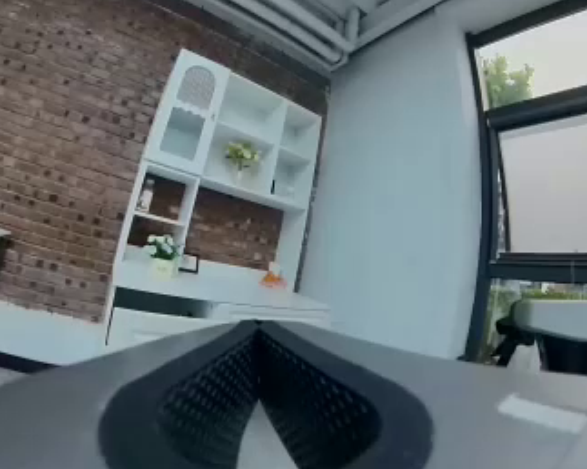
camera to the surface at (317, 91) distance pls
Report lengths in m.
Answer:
About 2.182 m.
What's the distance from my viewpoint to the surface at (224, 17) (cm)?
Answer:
About 159.5 cm.
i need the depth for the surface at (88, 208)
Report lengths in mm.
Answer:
The camera is 1232 mm from the surface at (88, 208).
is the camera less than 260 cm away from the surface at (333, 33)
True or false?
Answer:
True
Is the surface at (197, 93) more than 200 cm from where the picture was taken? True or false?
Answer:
False
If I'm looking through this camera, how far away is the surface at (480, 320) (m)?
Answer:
The depth is 1.341 m.
